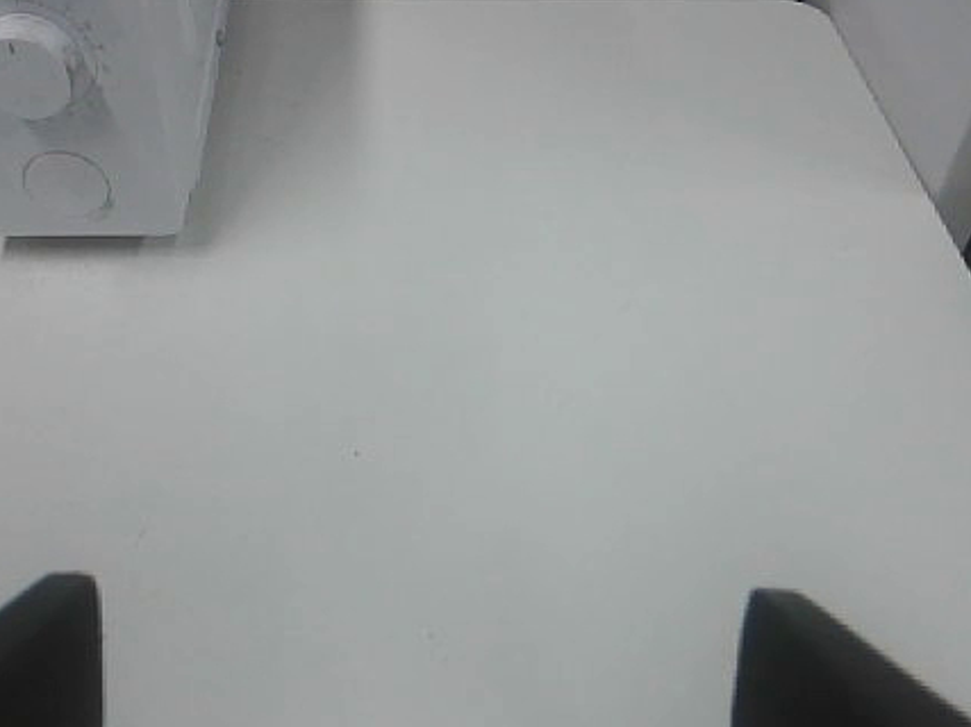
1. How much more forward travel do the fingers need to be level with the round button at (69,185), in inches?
About 15in
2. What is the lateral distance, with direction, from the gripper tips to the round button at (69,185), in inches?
Left: 6in
